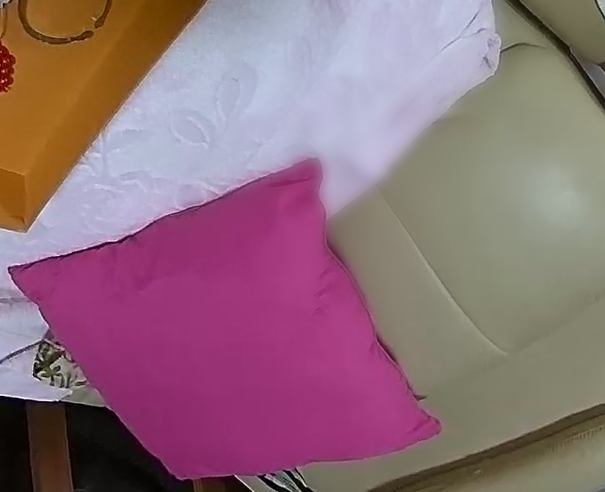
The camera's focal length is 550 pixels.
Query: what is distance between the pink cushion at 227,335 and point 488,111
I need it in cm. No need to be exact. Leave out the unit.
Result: 35
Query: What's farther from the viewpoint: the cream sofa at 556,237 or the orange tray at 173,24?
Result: cream sofa
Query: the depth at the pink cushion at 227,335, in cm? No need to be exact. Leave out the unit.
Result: 55
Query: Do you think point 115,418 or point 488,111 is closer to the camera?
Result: point 488,111
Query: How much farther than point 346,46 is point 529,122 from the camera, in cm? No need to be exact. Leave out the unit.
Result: 10
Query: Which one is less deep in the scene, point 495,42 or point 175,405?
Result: point 495,42
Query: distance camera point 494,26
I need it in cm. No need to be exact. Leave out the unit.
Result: 48
